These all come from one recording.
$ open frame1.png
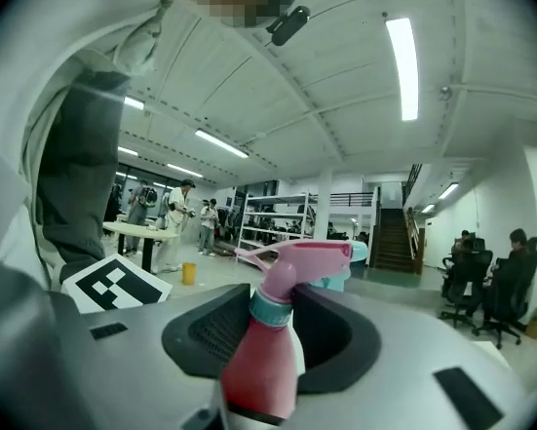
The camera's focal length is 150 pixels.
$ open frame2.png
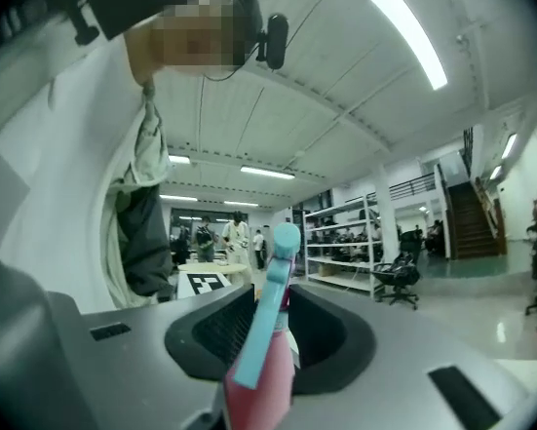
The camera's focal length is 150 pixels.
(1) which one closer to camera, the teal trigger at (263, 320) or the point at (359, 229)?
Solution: The teal trigger at (263, 320).
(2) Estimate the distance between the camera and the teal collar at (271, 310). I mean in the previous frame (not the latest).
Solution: About 8.7 cm.
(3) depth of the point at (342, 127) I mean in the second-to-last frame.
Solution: About 209.6 cm.
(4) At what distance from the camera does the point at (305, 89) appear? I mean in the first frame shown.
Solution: About 155.6 cm.
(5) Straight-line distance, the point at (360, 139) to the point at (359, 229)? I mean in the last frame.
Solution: About 189.6 cm.
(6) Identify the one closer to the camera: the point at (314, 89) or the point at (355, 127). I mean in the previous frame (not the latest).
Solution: The point at (314, 89).
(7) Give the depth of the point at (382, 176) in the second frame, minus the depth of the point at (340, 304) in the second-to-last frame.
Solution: 247.3 cm.
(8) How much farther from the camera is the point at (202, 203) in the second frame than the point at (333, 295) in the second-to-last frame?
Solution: 457.2 cm.
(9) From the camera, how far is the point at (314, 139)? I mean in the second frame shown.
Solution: About 238.3 cm.
